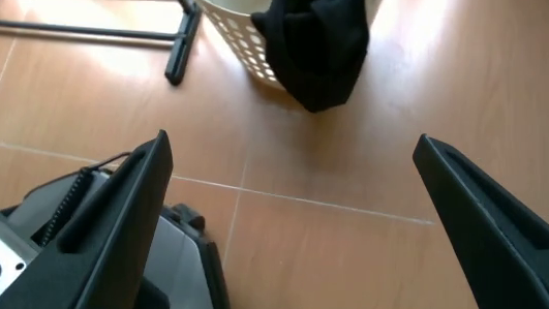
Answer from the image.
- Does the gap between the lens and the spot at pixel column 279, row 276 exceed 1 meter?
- No
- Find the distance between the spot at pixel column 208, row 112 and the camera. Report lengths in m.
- 0.754 meters
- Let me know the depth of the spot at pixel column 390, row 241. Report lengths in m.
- 0.638 meters
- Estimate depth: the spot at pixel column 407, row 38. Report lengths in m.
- 0.716 meters
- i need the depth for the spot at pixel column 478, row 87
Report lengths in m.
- 0.665 meters
